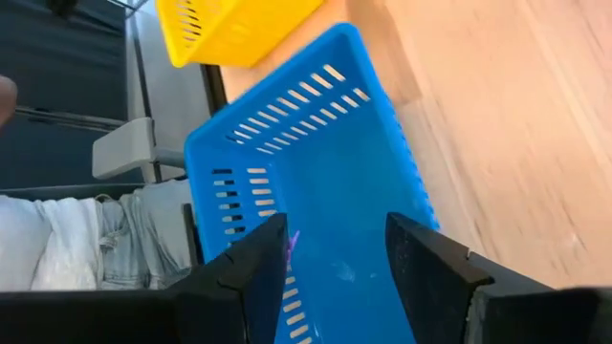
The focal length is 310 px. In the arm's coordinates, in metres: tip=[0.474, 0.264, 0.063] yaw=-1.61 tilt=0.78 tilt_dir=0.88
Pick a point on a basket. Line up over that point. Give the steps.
Basket: pixel (298, 153)
Where the gripper would land: (407, 216)
Gap right in the image ≈ -0.066 m
Gap up in the image ≈ 0.036 m
Image right, in the arm's axes = (cos(yaw), sin(yaw)) = (cos(-1.61), sin(-1.61)) = (-0.039, -0.999)
Image up, in the arm's axes = (-sin(yaw), cos(yaw)) = (0.999, -0.039)
Move = gap right × image right + gap up × image up = -0.066 × (-0.039, -0.999) + 0.036 × (0.999, -0.039) = (0.039, 0.065) m
New position = tip + move = (0.474, 0.264) + (0.039, 0.065) = (0.513, 0.329) m
Length of the move = √(0.039² + 0.065²) = 0.076 m
Lined up before the move (within 0.02 m)? 0.076 ≥ 0.02, so no
